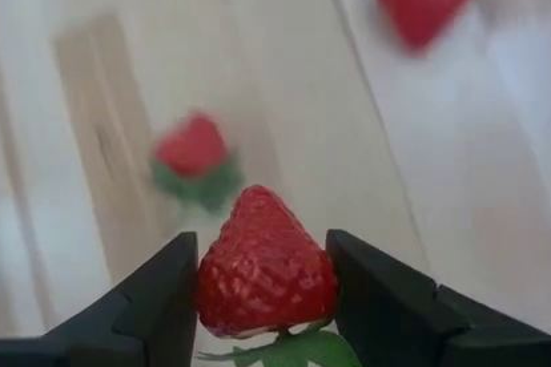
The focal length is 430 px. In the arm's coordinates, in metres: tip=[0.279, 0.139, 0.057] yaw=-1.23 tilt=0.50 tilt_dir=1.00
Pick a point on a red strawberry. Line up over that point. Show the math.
Red strawberry: at (264, 277)
Where the gripper would land: (263, 246)
Offset right in the picture ≈ 0.005 m
Offset up in the picture ≈ -0.004 m
Picture right, in the arm's axes = (cos(yaw), sin(yaw)) = (cos(-1.23), sin(-1.23)) = (0.334, -0.942)
Picture up, in the arm's axes = (-sin(yaw), cos(yaw)) = (0.942, 0.334)
Move = offset right × picture right + offset up × picture up = 0.005 × (0.334, -0.942) + (-0.004) × (0.942, 0.334) = (-0.002, -0.006) m
Target = tip + move = (0.279, 0.139) + (-0.002, -0.006) = (0.277, 0.133) m
Distance to move = √((-0.002)² + (-0.006)²) = 0.006 m
Lined up to begin with (within 0.02 m)? 0.006 < 0.02, so yes
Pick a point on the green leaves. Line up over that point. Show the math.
Green leaves: at (301, 355)
Where the gripper would land: (263, 246)
Offset right in the picture ≈ 0.011 m
Offset up in the picture ≈ -0.022 m
Picture right, in the arm's axes = (cos(yaw), sin(yaw)) = (cos(-1.23), sin(-1.23)) = (0.334, -0.942)
Picture up, in the arm's axes = (-sin(yaw), cos(yaw)) = (0.942, 0.334)
Move = offset right × picture right + offset up × picture up = 0.011 × (0.334, -0.942) + (-0.022) × (0.942, 0.334) = (-0.017, -0.018) m
Target = tip + move = (0.279, 0.139) + (-0.017, -0.018) = (0.262, 0.121) m
Distance to move = √((-0.017)² + (-0.018)²) = 0.025 m
Lined up to begin with (within 0.02 m)? 0.025 ≥ 0.02, so no
